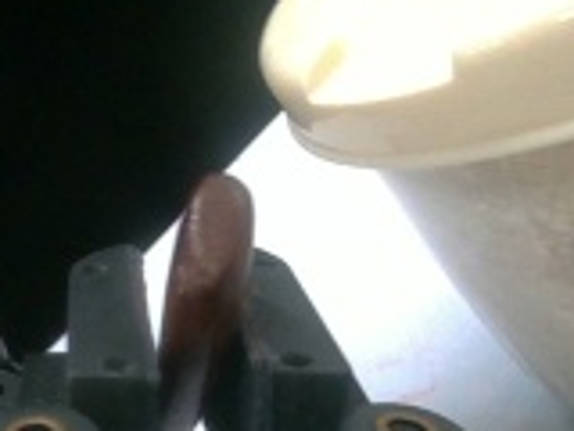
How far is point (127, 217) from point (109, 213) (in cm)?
3.3

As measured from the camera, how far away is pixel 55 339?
4.001ft

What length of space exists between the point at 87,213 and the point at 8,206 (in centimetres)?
13.1

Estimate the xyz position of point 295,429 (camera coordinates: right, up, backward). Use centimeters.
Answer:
(0.1, -2.1, -7.7)

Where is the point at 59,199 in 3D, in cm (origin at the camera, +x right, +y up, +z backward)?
(-36.0, 2.7, -120.1)

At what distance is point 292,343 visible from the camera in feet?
0.27

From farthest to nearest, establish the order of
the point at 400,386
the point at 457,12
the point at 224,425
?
1. the point at 400,386
2. the point at 457,12
3. the point at 224,425

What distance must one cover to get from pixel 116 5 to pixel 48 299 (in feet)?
1.59

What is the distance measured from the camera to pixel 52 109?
1182 mm

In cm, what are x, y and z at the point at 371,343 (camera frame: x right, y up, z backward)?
(3.5, -5.6, -35.7)

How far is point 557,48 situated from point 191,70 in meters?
1.22

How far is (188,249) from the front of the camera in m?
0.09

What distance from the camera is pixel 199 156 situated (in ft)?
4.43

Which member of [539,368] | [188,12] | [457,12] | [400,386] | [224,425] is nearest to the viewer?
[224,425]

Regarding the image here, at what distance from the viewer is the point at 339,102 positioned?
17.9 cm

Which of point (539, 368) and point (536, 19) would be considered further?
point (539, 368)

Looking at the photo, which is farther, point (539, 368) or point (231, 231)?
point (539, 368)

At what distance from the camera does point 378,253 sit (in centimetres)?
41.0

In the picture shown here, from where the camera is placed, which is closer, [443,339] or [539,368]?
[539,368]

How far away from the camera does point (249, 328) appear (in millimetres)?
85

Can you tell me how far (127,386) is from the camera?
0.07m

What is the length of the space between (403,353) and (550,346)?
12.4cm

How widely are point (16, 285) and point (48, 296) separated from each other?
0.06 metres
